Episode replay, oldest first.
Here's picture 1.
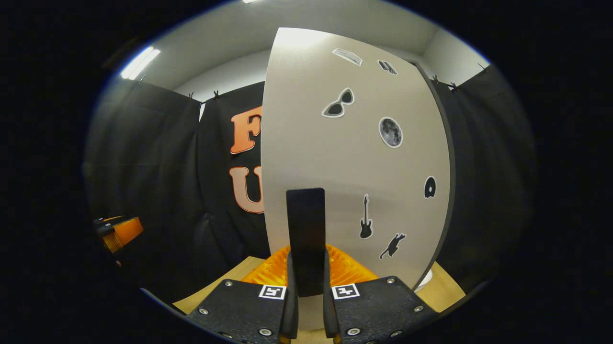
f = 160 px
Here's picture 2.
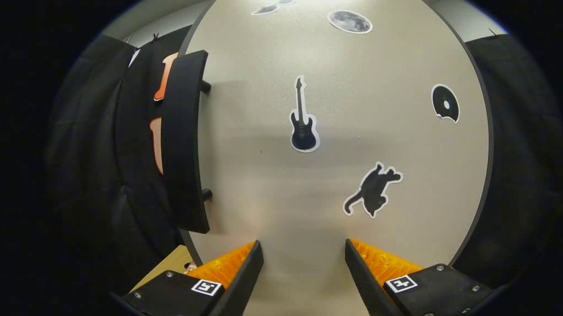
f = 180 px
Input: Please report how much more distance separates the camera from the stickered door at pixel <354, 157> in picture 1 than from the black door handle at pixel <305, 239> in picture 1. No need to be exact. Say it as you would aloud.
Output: Three centimetres
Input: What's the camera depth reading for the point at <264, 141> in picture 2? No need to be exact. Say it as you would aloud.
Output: Fourteen centimetres
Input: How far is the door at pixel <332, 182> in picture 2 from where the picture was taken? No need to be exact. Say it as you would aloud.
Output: Fourteen centimetres
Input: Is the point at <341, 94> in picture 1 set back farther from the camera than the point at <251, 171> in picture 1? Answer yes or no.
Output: No
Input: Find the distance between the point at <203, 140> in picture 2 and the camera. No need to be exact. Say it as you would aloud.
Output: Fourteen centimetres
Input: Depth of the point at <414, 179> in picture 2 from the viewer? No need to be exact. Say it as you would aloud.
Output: Thirteen centimetres
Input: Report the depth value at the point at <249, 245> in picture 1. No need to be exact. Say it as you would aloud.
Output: Seventy-seven centimetres
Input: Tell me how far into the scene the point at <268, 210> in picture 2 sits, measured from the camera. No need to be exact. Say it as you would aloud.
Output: Fourteen centimetres
